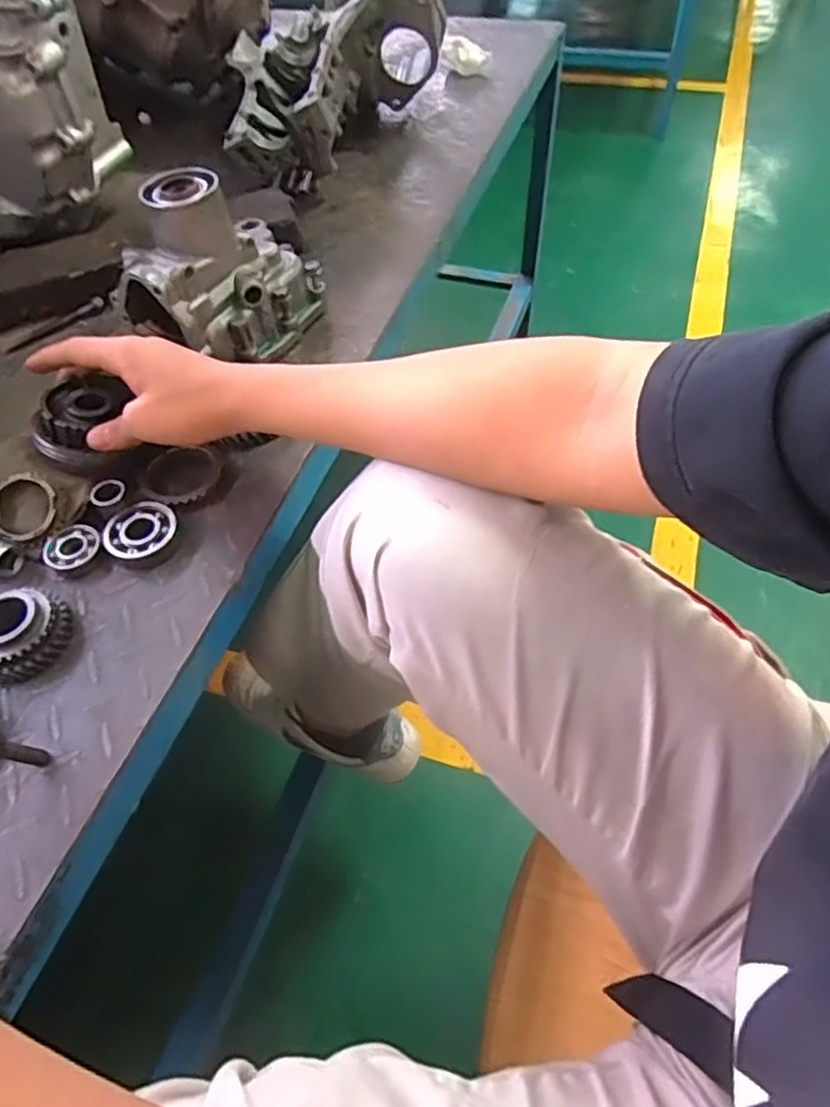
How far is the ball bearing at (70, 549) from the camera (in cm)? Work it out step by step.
Edge pixels: (42, 549), (100, 549)
Actual span: about 4.2 cm
Span in the image = 100 - 42 = 58 px
Focal length: about 670 px
Depth = focal length * actual span / span in the image = 670 * 4.2 / 58 = 48.5 cm
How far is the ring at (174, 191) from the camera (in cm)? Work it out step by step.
Edge pixels: (138, 195), (219, 182)
Actual span: about 6.6 cm
Span in the image = sqrt((219 - 138)^2 + (195 - 182)^2) = 82 px
Depth = focal length * actual span / span in the image = 670 * 6.6 / 82 = 53.9 cm
